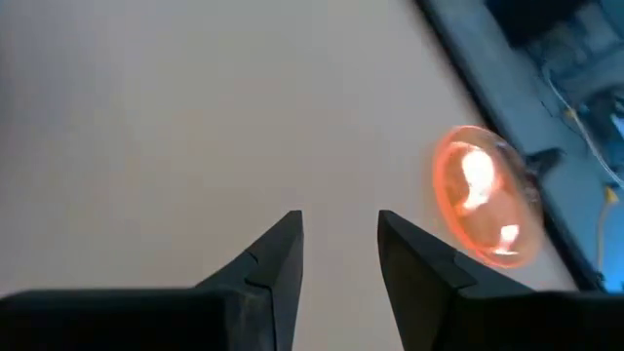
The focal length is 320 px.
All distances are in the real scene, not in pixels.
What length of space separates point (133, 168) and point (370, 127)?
20.8 cm

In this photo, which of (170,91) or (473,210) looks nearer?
(170,91)

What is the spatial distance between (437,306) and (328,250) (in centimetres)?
18.5

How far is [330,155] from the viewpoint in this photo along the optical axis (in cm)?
28.1

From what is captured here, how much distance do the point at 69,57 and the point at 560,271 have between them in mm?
519

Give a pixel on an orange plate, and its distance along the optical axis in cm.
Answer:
(485, 195), 34.9 cm

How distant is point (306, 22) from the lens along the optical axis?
1.055ft

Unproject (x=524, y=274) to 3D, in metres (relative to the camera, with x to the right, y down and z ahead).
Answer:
(0.228, 0.106, 0.338)

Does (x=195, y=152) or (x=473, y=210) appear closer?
(x=195, y=152)

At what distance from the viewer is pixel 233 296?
0.037 metres

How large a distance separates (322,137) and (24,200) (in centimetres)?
20.7

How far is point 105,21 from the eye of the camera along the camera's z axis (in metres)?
0.233

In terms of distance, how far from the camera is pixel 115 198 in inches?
7.83

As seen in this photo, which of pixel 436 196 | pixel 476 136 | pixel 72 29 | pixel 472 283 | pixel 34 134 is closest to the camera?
pixel 472 283

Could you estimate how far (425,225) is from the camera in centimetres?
30.2

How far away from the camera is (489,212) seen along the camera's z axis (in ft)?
1.123

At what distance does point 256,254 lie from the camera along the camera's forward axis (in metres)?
0.072

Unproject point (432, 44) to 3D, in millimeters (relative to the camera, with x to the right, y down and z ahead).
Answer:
(155, -169, 405)
